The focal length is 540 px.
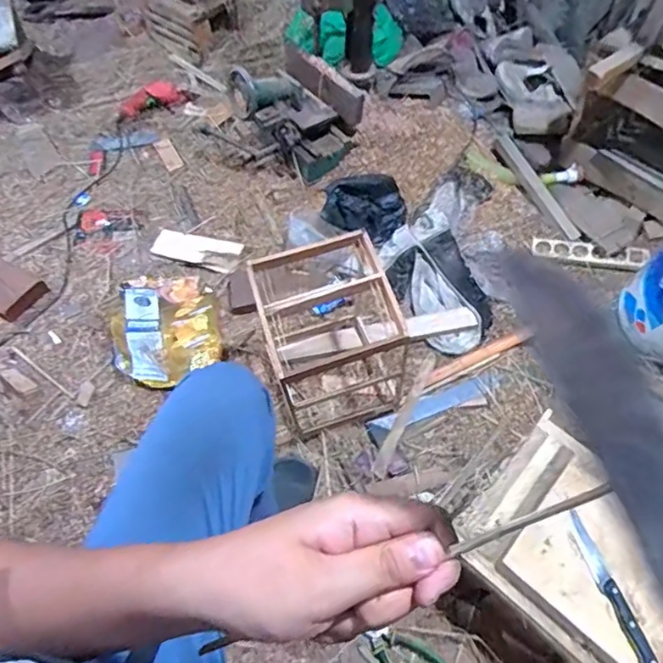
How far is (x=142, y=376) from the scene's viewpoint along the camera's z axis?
3.639ft

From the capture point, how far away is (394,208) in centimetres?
134.0

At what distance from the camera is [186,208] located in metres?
1.418

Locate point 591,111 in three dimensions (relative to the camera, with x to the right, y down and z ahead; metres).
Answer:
(0.713, -0.604, 1.488)

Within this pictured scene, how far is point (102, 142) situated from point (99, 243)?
35.0 cm

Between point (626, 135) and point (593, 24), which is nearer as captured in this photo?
point (626, 135)

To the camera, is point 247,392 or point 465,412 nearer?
point 247,392

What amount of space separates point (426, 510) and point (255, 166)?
4.281 feet

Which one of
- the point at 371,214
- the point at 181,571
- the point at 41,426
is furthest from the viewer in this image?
the point at 371,214

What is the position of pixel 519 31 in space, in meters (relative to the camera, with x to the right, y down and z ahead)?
(0.621, -0.992, 1.795)

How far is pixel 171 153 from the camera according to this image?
1485 mm

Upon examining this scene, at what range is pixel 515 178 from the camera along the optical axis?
1.485 metres

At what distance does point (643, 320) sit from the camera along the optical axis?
1177mm

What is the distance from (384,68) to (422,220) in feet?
1.914

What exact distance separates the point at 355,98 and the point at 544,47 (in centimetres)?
86.1

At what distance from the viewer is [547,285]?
0.189m

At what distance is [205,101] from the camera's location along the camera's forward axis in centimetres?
159.6

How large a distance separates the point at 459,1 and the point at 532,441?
1.565 metres

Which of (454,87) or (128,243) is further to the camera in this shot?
(454,87)

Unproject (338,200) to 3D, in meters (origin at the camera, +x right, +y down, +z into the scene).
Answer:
(0.017, -0.300, 1.244)

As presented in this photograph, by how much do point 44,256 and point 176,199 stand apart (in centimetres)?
34.9

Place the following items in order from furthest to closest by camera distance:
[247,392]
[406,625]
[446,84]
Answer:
[446,84]
[406,625]
[247,392]

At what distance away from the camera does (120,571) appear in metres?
0.298
